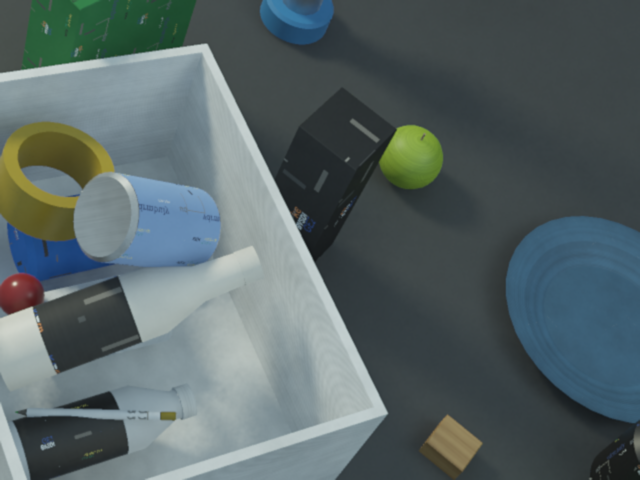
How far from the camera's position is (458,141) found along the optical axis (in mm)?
1422

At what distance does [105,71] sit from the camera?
1111 millimetres

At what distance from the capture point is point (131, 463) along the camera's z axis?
1085 mm

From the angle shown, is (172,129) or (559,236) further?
(559,236)

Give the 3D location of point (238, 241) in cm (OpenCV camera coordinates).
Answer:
(-7.8, 0.1, 116.6)

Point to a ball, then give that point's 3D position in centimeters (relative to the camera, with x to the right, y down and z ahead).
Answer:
(20, 293), at (-25.5, 4.6, 103.8)

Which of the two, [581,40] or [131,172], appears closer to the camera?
[131,172]

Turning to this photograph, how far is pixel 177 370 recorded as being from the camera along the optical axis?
114.9 centimetres

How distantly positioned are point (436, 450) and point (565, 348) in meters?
0.22

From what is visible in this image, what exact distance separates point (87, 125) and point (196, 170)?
11.8 cm

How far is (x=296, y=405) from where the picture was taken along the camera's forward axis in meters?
1.13

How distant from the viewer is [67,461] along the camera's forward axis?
1019 millimetres

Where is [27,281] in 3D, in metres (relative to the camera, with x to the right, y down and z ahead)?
(-0.251, 0.036, 1.045)

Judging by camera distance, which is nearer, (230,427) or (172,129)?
(230,427)

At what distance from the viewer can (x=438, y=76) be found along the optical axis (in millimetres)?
1471

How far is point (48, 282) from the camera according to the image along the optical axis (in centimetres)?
115.9

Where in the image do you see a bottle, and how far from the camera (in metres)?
(113, 315), 1.001 metres

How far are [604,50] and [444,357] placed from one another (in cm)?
55.6

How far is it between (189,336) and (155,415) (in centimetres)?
15.4
